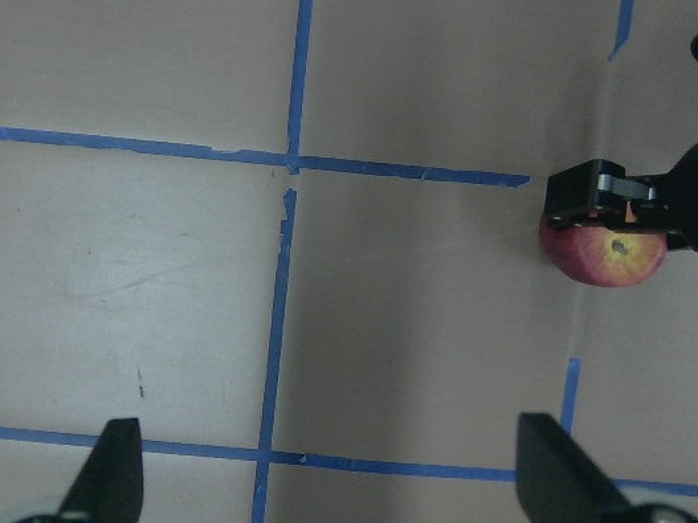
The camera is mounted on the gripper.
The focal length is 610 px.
Q: how far is the apple at column 601, row 257 in front of gripper along the direction its pointing
Measure in cm.
A: 25.8
Q: Does the apple at column 601, row 257 lie left or right of the jaws?
A: right
